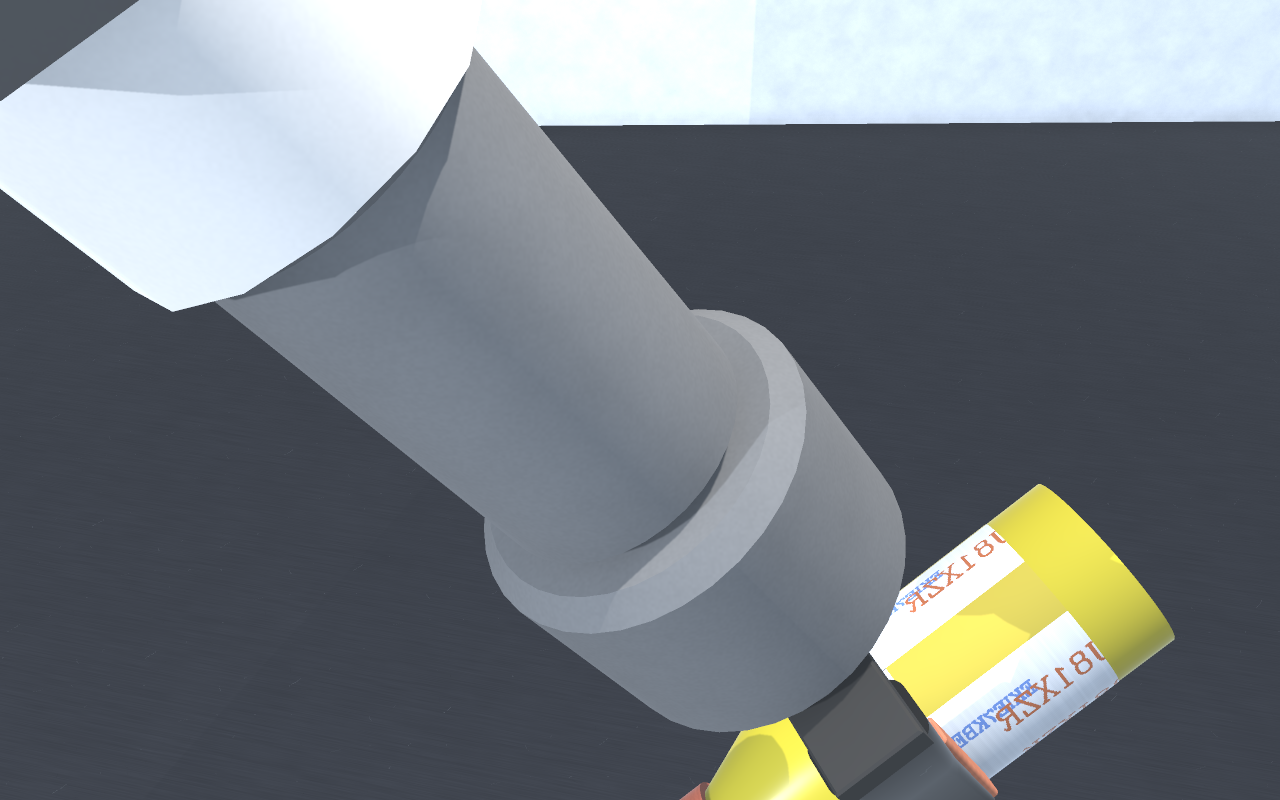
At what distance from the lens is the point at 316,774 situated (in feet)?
3.877

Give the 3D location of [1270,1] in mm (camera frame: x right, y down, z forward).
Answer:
(1106, -699, 2116)

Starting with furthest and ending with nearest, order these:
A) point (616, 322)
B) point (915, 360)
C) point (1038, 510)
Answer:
1. point (915, 360)
2. point (1038, 510)
3. point (616, 322)

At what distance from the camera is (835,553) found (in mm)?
191

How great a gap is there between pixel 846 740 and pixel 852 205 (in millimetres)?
1892

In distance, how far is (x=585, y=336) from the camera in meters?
0.156

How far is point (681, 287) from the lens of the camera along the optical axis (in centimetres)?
183.9

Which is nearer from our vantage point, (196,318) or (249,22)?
(249,22)

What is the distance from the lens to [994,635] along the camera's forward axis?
0.834ft

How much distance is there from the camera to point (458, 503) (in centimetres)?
147.5

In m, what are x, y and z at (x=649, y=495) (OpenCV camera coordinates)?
(0.001, 0.014, 0.173)

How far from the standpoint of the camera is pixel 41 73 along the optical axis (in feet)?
0.358

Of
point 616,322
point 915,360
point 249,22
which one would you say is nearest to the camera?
point 249,22

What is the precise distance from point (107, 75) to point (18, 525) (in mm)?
1521

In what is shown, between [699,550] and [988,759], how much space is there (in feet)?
0.386

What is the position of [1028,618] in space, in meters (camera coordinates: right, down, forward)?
(0.081, 0.046, 0.253)

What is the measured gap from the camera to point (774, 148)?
7.172ft

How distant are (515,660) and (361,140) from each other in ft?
3.966

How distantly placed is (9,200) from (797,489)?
86.56 inches

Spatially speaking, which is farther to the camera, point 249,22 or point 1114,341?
point 1114,341

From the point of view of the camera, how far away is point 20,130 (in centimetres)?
11.4

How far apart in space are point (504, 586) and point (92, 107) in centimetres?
10.7

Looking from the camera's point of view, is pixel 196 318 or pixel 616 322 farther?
pixel 196 318
